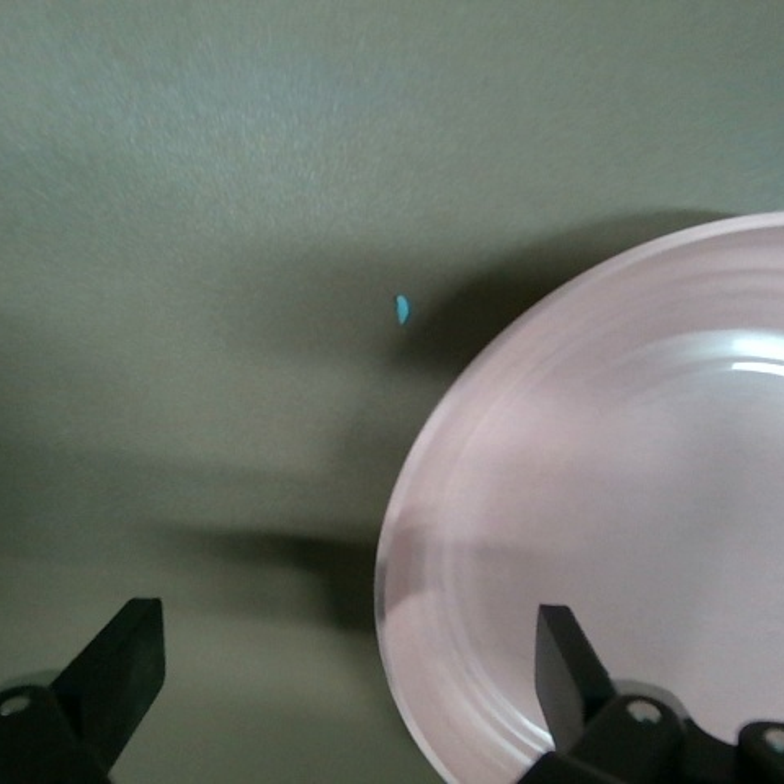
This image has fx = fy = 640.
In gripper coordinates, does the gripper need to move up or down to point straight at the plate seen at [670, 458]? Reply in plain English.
To aim directly at the plate seen at [670, 458], the end effector must shift, in its own frame, up.
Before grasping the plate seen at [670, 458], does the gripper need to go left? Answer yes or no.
no
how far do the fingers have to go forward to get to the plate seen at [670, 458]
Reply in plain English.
The approach-axis offset between the TCP and the plate seen at [670, 458] is 2.2 cm.
